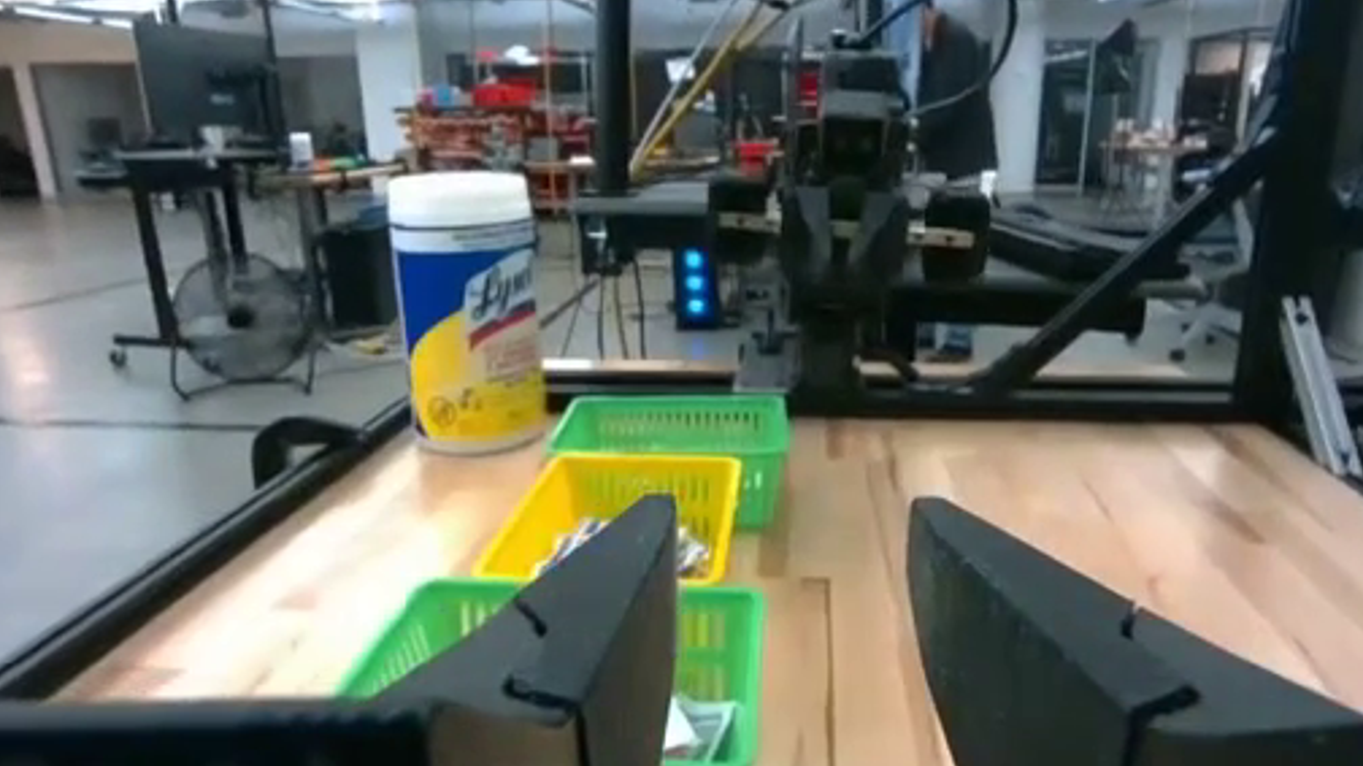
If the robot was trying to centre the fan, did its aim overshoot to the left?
no
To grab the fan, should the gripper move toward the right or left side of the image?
left
